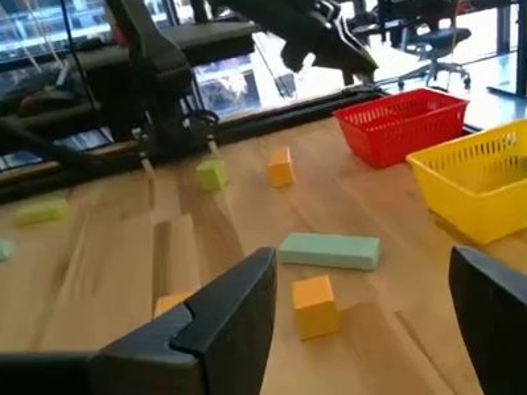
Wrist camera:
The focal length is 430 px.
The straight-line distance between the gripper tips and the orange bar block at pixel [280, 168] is 43.2 centimeters.
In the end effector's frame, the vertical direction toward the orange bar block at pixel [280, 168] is down.
